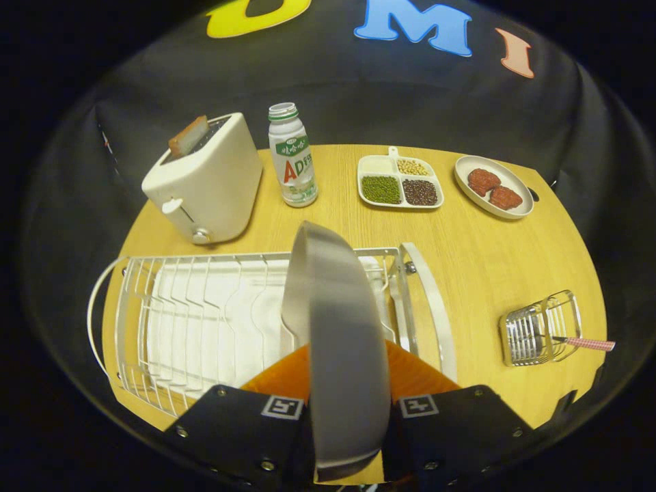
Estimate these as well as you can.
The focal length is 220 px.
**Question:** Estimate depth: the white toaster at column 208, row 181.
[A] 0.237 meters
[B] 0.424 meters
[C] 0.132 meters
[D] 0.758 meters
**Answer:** [A]

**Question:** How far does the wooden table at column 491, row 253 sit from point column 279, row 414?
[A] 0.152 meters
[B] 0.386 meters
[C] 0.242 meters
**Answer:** [B]

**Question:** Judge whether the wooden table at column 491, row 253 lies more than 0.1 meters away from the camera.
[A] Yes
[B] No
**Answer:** [A]

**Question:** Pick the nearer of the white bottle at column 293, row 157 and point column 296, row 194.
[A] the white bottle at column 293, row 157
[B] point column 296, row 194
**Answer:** [A]

